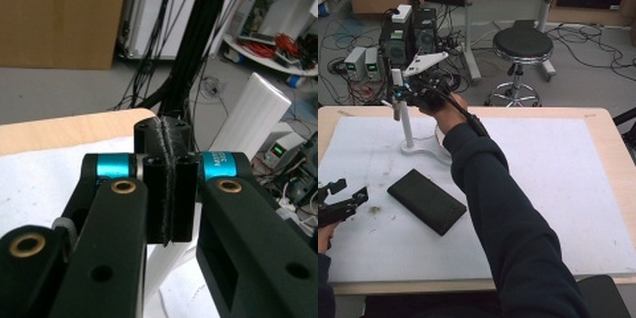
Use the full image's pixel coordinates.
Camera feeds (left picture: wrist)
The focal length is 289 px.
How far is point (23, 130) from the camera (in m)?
0.448
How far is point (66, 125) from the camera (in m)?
0.483
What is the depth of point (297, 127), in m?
1.917
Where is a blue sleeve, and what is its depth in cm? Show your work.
Position in the image: (222, 164)
Edges: (203, 166), (235, 162)
Size in the image = sqrt((235 - 203)^2 + (166 - 162)^2) = 32 px
True size ≈ 1.0 cm
Distance from the camera = focal length * true size / size in the image = 289 * 1.0 / 32 = 9.0 cm
